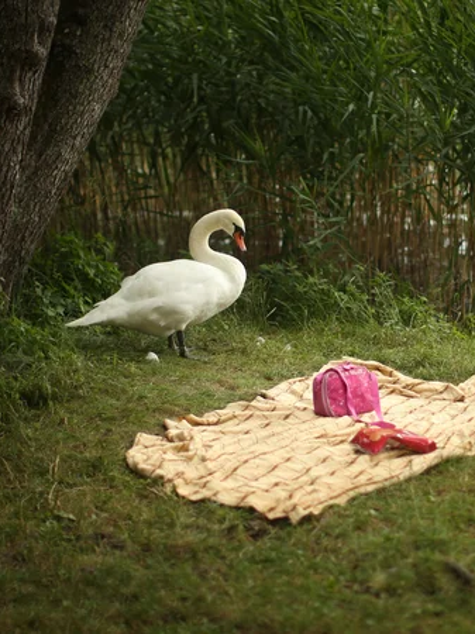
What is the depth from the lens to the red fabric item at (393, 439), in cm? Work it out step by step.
Edge pixels: (351, 443), (434, 441)
Real size across the view ≈ 37.1 cm
Apparent size = √((434 − 351)² + (443 − 441)²) = 83 px
Focal length ≈ 1070 px
Distance from the camera = focal length × real size ÷ apparent size = 1070 × 37.1 ÷ 83 = 478.3 cm
